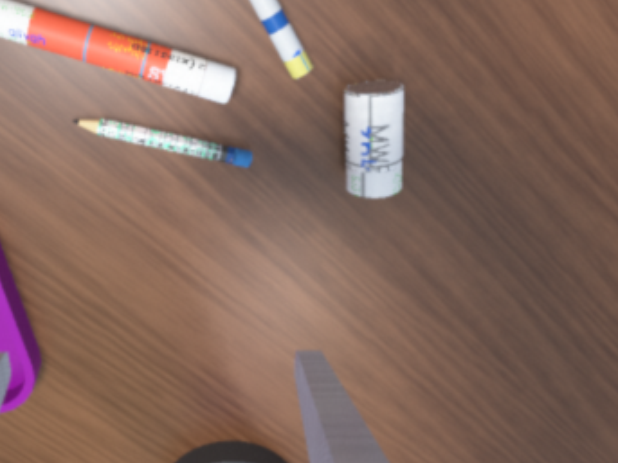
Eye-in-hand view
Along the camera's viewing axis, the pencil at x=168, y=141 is 11 in out.
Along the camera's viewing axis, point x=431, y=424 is 16 in out.
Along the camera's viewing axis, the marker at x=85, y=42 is 10 in out.
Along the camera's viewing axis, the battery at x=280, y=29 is 10 in out.
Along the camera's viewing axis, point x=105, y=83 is 11 in out.
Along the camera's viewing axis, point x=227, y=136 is 11 in out.
